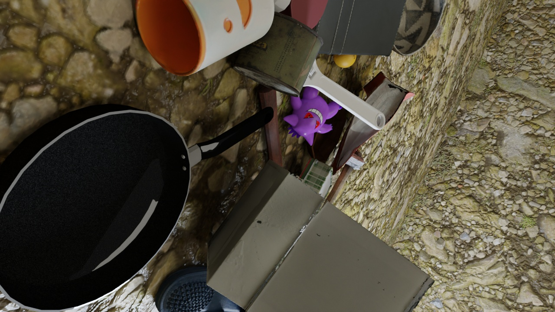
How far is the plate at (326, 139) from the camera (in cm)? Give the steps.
Edge pixels: (344, 109), (313, 158)
Physical size across the view ≈ 11.6 cm
Size in the image = √((344 − 313)² + (158 − 109)²) = 58 px
Focal length ≈ 400 px
Depth = focal length × physical size / size in the image = 400 × 11.6 / 58 = 80.0 cm
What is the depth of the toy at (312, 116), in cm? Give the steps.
Edge pixels: (317, 90), (293, 136)
Physical size across the view ≈ 8.8 cm
Size in the image = √((317 − 293)² + (136 − 90)²) = 52 px
Depth = focal length × physical size / size in the image = 400 × 8.8 / 52 = 67.7 cm
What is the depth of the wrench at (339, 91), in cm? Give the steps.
Edge pixels: (308, 73), (381, 129)
Physical size across the view ≈ 15.1 cm
Size in the image = √((381 − 308)² + (129 − 73)²) = 92 px
Depth = focal length × physical size / size in the image = 400 × 15.1 / 92 = 65.7 cm
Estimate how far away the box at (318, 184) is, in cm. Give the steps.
Edge pixels: (319, 160), (276, 267)
Physical size across the view ≈ 21.5 cm
Size in the image = √((319 − 276)² + (267 − 160)²) = 115 px
Depth = focal length × physical size / size in the image = 400 × 21.5 / 115 = 74.8 cm
